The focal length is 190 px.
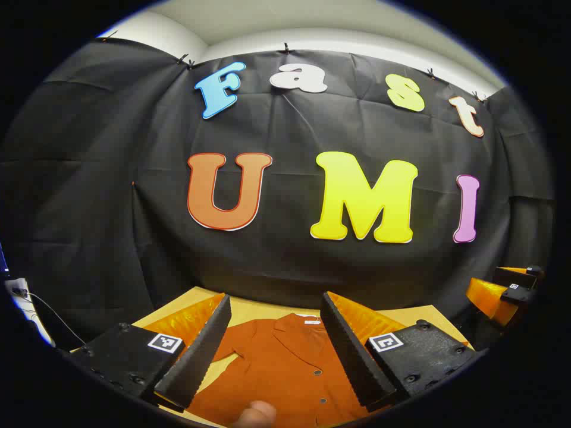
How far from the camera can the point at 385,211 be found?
0.524 meters

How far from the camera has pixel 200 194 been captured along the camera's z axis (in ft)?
2.067

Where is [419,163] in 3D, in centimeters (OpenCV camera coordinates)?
(45.3, -19.7, 50.8)

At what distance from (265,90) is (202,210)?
23.03 inches

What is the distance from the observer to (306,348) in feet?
1.249

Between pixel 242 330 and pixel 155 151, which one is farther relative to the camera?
pixel 155 151

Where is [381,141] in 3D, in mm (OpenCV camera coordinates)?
(320, -275, 532)

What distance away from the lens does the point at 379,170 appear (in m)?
0.529

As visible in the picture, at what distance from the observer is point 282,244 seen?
0.586m

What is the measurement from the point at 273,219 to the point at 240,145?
31.8 cm

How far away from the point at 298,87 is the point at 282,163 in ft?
1.241

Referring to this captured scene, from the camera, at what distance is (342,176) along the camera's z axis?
544 mm

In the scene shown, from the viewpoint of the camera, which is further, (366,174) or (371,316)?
(366,174)

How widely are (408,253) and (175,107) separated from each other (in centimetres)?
115.4

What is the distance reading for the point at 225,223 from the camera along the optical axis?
2.019 feet

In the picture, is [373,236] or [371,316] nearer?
[371,316]

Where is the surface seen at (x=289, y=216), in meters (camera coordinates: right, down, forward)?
(0.012, 0.007, 0.578)

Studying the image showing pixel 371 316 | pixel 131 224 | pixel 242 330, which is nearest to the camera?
pixel 371 316

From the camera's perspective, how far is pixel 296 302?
0.632 metres

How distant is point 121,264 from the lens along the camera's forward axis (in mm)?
553

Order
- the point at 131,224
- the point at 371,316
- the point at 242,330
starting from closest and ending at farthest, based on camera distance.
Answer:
the point at 371,316 → the point at 242,330 → the point at 131,224

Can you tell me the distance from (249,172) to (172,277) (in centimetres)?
61.8

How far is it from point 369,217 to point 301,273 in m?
0.296
